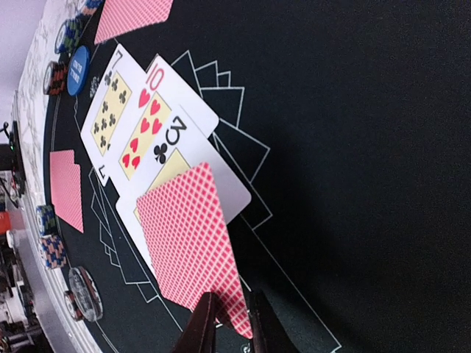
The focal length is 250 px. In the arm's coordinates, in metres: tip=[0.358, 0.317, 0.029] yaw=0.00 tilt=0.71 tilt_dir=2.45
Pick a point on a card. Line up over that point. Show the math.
Card: at (123, 76)
Going straight down, the gripper lands at: (232, 303)
Gap right in the image ≈ -0.095 m
Gap up in the image ≈ 0.118 m
Image right, in the arm's axes = (cos(yaw), sin(yaw)) = (cos(0.00), sin(0.00)) = (1.000, 0.000)
Image up, in the arm's axes = (-sin(yaw), cos(yaw)) = (0.000, 1.000)
Move = gap right × image right + gap up × image up = -0.095 × (1.000, 0.000) + 0.118 × (0.000, 1.000) = (-0.095, 0.118) m
Target = tip + move = (0.358, 0.317) + (-0.095, 0.118) = (0.263, 0.435) m
Distance to move = √((-0.095)² + 0.118²) = 0.151 m
Lined up to begin with (within 0.02 m)? 0.151 ≥ 0.02, so no
